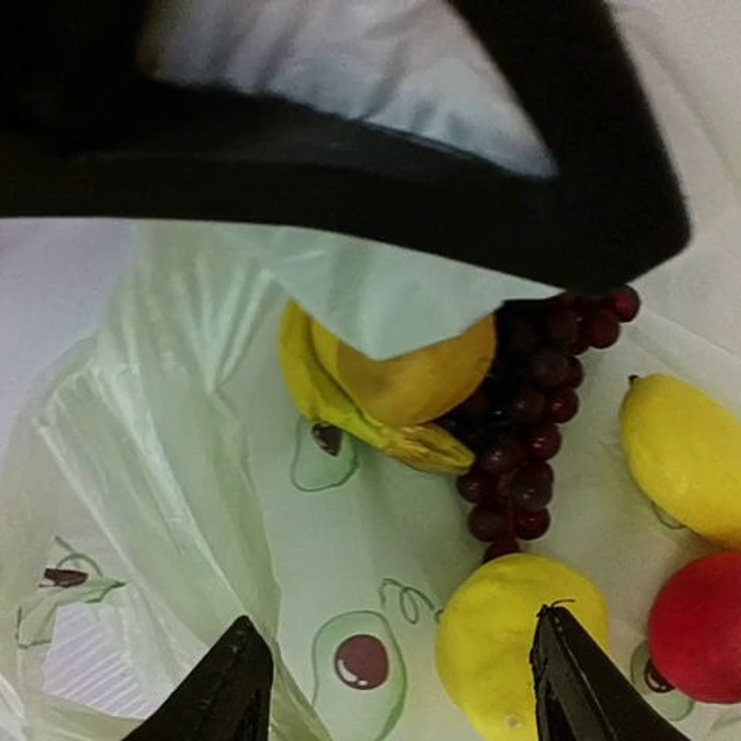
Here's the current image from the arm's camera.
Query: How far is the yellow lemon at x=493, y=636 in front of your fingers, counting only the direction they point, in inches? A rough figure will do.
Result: 2 in.
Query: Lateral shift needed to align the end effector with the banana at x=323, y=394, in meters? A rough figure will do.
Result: It's 0.03 m to the left.
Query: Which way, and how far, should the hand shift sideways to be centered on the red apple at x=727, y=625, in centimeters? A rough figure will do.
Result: Looks like 14 cm to the right.
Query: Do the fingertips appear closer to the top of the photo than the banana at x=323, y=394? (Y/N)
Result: N.
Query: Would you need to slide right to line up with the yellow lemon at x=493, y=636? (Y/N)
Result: Y
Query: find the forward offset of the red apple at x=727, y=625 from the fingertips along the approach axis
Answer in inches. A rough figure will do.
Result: 2 in along the approach axis.
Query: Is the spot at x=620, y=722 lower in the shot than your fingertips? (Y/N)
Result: Y.
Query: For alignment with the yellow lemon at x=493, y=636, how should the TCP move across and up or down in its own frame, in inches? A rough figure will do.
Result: You'd move 1 in to the right and 3 in down.
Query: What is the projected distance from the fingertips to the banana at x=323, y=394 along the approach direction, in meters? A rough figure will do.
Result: About 0.14 m, forward only.
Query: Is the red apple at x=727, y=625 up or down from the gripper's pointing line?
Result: For pointing at the red apple at x=727, y=625, the required vertical shift in the end effector's frame is down.
